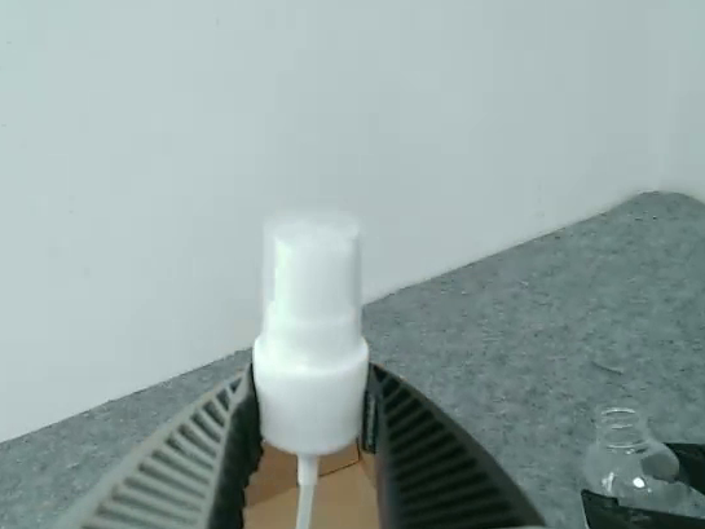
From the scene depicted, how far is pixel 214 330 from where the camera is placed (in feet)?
1.858

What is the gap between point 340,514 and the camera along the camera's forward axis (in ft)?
1.319

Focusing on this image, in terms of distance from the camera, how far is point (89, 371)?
52.0cm

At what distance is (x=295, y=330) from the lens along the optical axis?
11.5 centimetres

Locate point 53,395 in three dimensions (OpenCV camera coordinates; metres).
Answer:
(-0.266, 0.116, 0.512)

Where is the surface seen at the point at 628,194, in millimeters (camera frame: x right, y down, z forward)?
(368, -93, 798)

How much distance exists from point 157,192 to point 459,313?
0.322 meters

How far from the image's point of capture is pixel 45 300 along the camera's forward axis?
1.569ft

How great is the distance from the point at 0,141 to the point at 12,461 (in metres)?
0.264

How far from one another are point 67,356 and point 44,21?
0.271 metres

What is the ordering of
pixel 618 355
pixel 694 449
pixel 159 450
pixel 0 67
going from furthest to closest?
pixel 618 355, pixel 0 67, pixel 694 449, pixel 159 450

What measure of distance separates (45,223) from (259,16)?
237 millimetres

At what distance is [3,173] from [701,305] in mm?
627

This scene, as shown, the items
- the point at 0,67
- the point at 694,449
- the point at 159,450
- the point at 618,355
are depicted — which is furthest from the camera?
the point at 618,355

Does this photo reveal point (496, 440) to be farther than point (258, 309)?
No

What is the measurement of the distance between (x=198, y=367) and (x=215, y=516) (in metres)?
0.511

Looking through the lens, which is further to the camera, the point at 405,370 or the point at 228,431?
the point at 405,370

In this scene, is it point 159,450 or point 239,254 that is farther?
point 239,254

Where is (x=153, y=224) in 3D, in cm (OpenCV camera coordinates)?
(-17.1, -3.4, 49.8)

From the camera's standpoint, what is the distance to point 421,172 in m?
0.617

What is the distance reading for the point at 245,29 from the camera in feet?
1.559

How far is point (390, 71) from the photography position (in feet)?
1.815

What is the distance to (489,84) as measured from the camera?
61.6 cm
